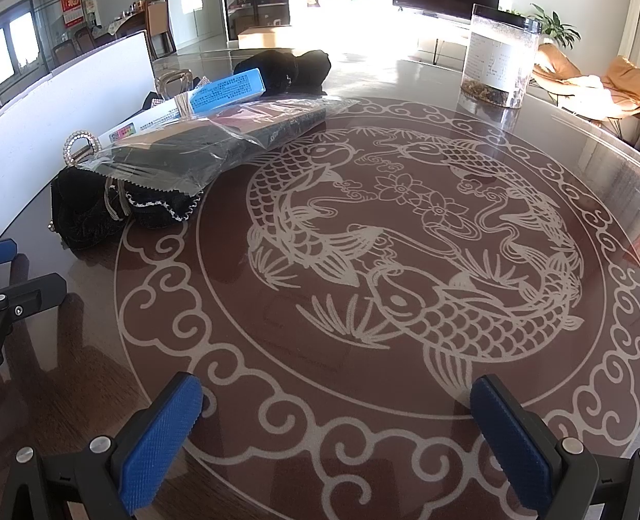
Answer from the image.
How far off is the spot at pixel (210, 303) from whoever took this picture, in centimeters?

14 centimeters or so.

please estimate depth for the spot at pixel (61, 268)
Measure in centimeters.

Roughly 16 centimeters from the viewpoint.

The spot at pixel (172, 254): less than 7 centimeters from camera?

No.

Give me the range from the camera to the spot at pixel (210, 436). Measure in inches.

Around 4 inches.

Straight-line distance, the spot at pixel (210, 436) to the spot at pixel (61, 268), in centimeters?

My estimate is 16 centimeters.

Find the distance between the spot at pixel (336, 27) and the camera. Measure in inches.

It's 93 inches away.

